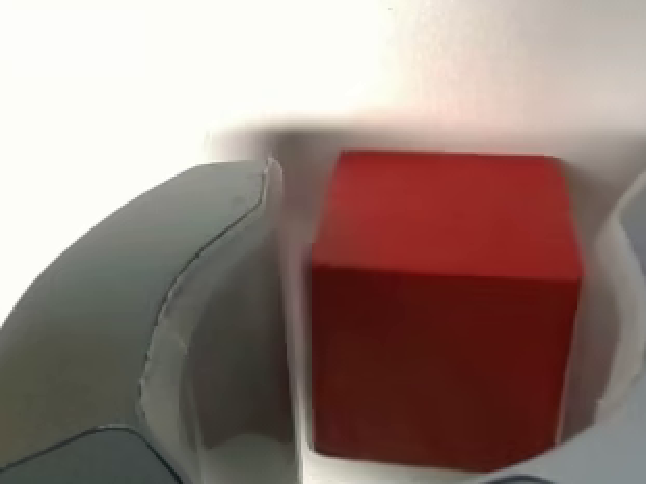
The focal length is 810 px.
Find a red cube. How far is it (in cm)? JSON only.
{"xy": [447, 269], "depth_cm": 11.4}
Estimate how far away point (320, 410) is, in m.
0.128
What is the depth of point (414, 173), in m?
0.142
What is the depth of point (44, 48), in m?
0.154
